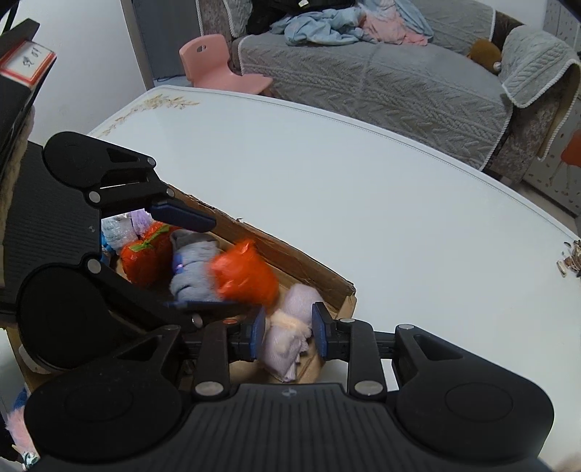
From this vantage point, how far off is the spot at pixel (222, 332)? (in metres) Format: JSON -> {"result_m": 0.084}
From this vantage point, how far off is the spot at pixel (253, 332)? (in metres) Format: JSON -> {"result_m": 0.093}
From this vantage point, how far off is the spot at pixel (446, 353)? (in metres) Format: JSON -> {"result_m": 0.062}
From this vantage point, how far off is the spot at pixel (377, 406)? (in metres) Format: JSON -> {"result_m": 0.042}
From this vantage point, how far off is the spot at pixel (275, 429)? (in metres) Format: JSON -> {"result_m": 0.037}
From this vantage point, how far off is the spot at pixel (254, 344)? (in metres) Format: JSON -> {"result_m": 0.087}
